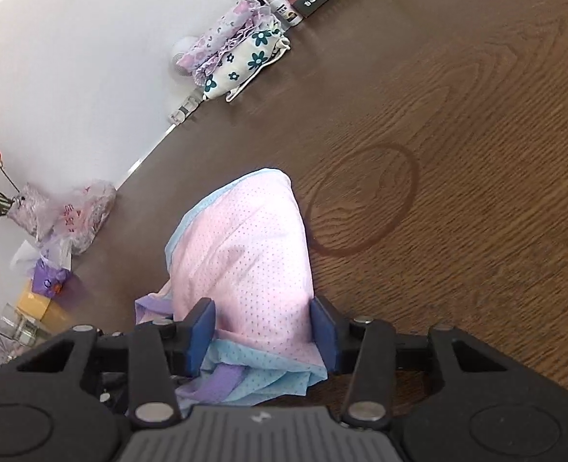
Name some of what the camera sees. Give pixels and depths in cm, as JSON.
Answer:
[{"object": "garment", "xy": [247, 249], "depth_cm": 15.8}]

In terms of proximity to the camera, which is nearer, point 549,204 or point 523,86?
point 549,204

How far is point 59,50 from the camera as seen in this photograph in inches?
25.28

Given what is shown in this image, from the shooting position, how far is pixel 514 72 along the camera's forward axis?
0.16 m

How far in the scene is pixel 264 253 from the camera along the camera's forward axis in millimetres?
155

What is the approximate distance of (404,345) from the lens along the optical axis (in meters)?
0.09

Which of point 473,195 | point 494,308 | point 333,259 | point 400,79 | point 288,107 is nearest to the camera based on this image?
point 494,308

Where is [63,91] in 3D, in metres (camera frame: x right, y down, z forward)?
(-0.530, -0.336, 0.717)

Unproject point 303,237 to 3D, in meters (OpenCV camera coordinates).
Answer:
(0.009, 0.003, 0.175)

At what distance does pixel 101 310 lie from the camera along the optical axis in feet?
1.39

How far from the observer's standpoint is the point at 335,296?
17.0 centimetres

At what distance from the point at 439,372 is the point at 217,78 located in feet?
1.74

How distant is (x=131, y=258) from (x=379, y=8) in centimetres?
43.4

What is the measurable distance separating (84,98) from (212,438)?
0.90 metres

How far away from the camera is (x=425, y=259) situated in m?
0.15

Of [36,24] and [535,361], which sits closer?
[535,361]

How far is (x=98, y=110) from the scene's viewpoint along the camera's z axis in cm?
76.2

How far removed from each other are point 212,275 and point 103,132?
2.664 ft
